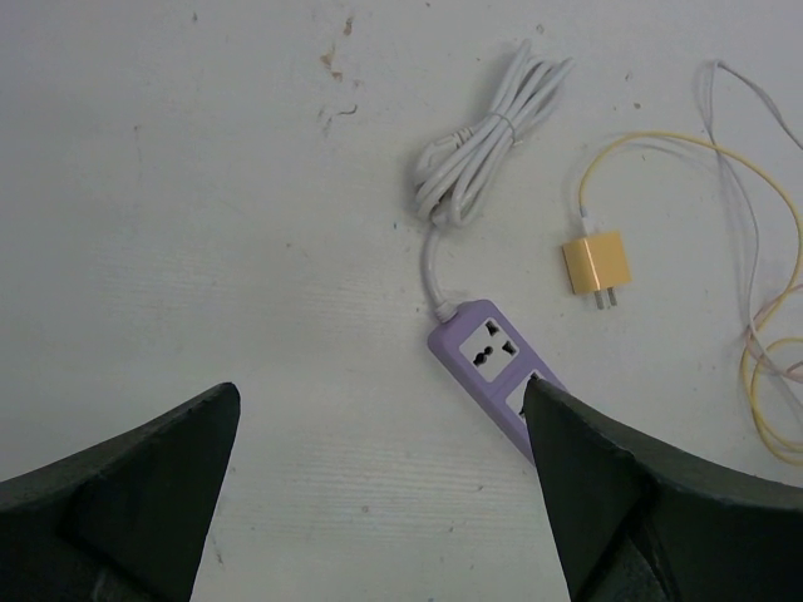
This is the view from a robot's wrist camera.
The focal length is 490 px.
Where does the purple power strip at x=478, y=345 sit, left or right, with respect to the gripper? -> right
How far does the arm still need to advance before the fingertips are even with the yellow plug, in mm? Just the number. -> 192
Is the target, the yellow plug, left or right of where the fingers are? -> right
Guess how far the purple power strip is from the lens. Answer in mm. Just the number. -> 335
